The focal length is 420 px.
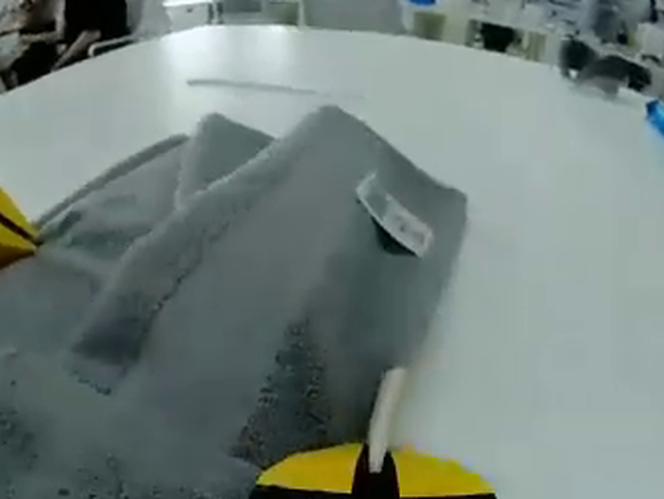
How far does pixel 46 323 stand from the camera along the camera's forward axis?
144 millimetres

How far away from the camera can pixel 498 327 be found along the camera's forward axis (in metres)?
0.17

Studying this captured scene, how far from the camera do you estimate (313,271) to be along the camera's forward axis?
15.5 cm

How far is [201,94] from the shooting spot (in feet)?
1.47

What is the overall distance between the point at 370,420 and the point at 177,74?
0.58m

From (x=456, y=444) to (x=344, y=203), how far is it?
111mm

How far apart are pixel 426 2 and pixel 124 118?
2.90 m

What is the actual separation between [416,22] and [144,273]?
9.733ft

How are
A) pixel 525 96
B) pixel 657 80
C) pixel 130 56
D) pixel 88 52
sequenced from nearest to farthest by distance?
pixel 525 96
pixel 130 56
pixel 88 52
pixel 657 80

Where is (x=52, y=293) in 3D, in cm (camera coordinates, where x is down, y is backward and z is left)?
(1.9, -15.8, 12.6)

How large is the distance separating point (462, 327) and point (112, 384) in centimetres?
13.7

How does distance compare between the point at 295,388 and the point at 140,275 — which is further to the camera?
the point at 140,275

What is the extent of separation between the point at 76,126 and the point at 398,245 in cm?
38.8

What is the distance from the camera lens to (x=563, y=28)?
7.204 ft

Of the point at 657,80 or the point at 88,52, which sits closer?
the point at 88,52

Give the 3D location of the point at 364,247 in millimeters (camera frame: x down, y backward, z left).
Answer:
(-1, -173, -13)

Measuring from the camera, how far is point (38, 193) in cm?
25.7

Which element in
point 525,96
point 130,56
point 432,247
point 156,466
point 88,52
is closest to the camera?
point 156,466

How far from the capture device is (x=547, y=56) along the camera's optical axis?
2140mm

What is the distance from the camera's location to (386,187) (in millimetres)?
207

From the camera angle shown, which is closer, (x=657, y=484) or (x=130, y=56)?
(x=657, y=484)

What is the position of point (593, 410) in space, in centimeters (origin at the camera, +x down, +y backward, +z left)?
(6.3, -13.1, -9.9)

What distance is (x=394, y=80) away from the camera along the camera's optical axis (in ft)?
1.72
